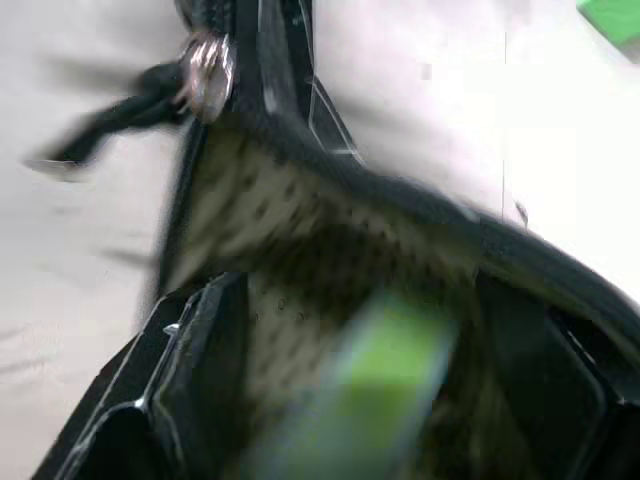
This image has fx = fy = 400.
What's the additional depth of the surface at (x=135, y=43) compared with the surface at (x=356, y=249) (centimetres)? Number only.
Answer:
3.2
please estimate depth for the surface at (x=89, y=70)
(Unit: centimetres) Number only.
Answer:
14.3
Determine whether the surface at (x=580, y=371) is positioned farther from the camera than the surface at (x=41, y=364).
Answer:
no
does the surface at (x=110, y=48) exceed 8.5 cm in distance from the camera
Answer:
yes
Roughly how far is the surface at (x=356, y=249) from the surface at (x=110, y=48) in the actual scene (centimetres)? Number only.
Answer:
12.2
Depth of the surface at (x=503, y=55) from the viewer (centimetres)? Number only.
Answer:
25.8
In the actual world, the surface at (x=89, y=70) is how far from the surface at (x=503, y=55) (centimetres)? Number only.
Answer:
24.5
